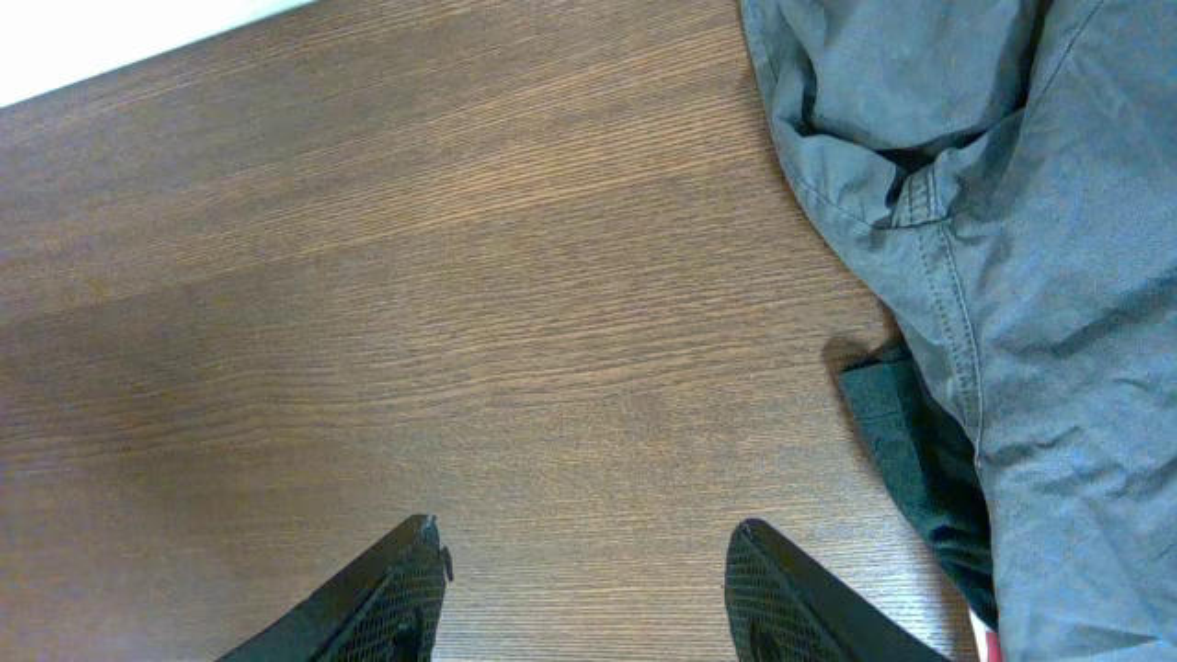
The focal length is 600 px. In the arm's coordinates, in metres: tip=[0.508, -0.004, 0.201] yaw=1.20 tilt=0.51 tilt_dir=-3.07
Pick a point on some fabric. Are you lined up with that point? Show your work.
Fabric: at (975, 127)
Where the gripper would land: (683, 412)
Gap right in the image ≈ 0.119 m
Gap up in the image ≈ 0.121 m
Image right, in the arm's axes = (cos(yaw), sin(yaw)) = (cos(1.20), sin(1.20)) = (0.362, 0.932)
Image up, in the arm's axes = (-sin(yaw), cos(yaw)) = (-0.932, 0.362)
Move = gap right * image right + gap up * image up = 0.119 * (0.362, 0.932) + 0.121 * (-0.932, 0.362) = (-0.070, 0.155) m
Goal = tip + move = (0.508, -0.004) + (-0.070, 0.155) = (0.438, 0.151) m
Distance to move = sqrt((-0.070)^2 + 0.155^2) = 0.170 m
Lined up (within 0.02 m)? 0.170 >= 0.02, so no
